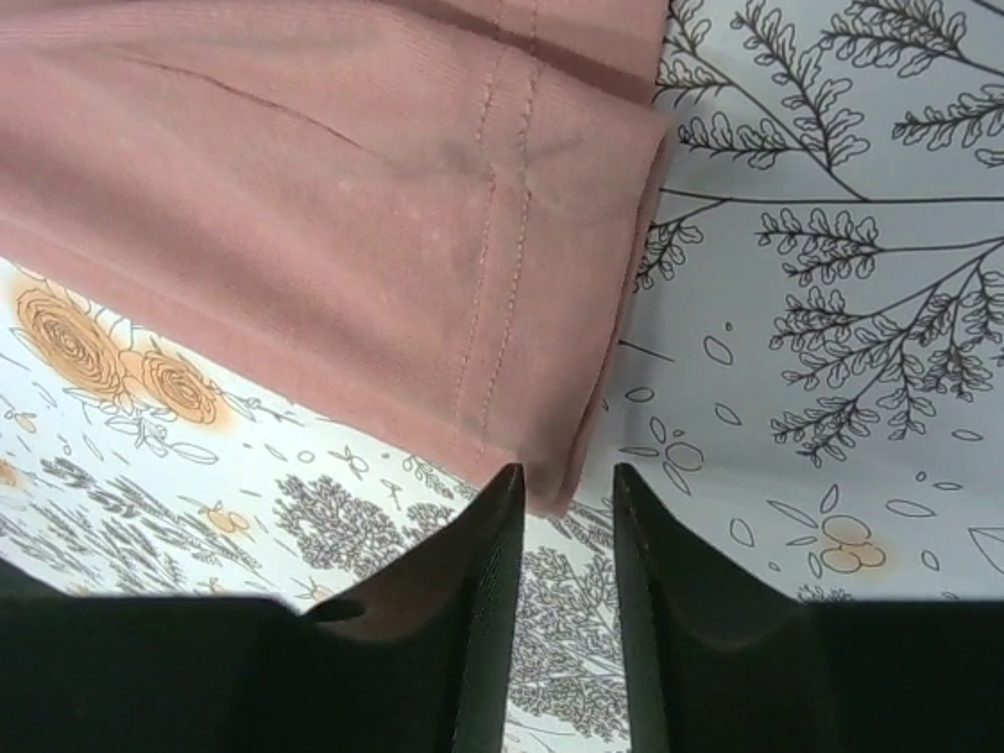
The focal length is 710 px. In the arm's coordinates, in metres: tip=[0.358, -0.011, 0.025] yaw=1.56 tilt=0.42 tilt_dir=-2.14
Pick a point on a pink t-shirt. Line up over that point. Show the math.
Pink t-shirt: pixel (323, 183)
Where the gripper would land: (577, 458)
Gap right in the image ~ -0.056 m
Gap up in the image ~ 0.053 m
Image right, in the arm's axes = (cos(yaw), sin(yaw)) = (cos(1.56), sin(1.56)) = (0.011, 1.000)
Image up, in the arm's axes = (-sin(yaw), cos(yaw)) = (-1.000, 0.011)
Move = gap right * image right + gap up * image up = -0.056 * (0.011, 1.000) + 0.053 * (-1.000, 0.011) = (-0.054, -0.055) m
Goal = tip + move = (0.358, -0.011) + (-0.054, -0.055) = (0.304, -0.066) m
Length of the move = sqrt((-0.054)**2 + (-0.055)**2) = 0.077 m
Lined up before the move (within 0.02 m)? 0.077 >= 0.02, so no
